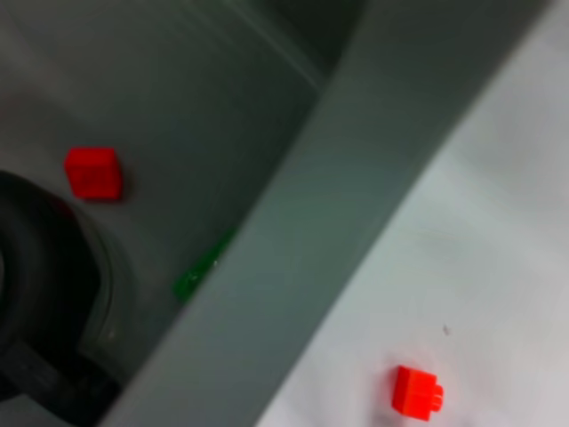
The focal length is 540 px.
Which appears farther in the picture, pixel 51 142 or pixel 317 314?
pixel 51 142

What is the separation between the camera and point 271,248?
0.046 metres

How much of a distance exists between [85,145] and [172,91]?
0.039 meters

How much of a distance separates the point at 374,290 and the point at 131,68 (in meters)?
0.126

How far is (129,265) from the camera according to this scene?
196mm

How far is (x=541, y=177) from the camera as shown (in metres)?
0.207

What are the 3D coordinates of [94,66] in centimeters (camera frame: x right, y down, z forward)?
(-7.1, -5.8, 21.1)

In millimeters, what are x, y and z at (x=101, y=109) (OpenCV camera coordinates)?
(-67, -41, 207)

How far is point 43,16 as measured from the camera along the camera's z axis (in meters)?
0.214

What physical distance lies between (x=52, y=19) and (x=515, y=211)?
0.193 meters

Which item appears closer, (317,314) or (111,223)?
(317,314)

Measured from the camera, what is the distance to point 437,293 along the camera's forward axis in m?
0.200

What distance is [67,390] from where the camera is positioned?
155 millimetres

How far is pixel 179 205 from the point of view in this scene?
0.658ft

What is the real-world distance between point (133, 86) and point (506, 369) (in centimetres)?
17.3

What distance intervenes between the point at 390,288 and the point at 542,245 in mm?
59

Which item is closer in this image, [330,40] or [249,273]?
[249,273]

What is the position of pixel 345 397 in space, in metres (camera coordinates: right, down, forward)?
(0.024, 0.064, 0.194)

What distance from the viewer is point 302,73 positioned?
210 mm

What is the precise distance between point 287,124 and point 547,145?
0.100 meters

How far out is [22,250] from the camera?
150mm
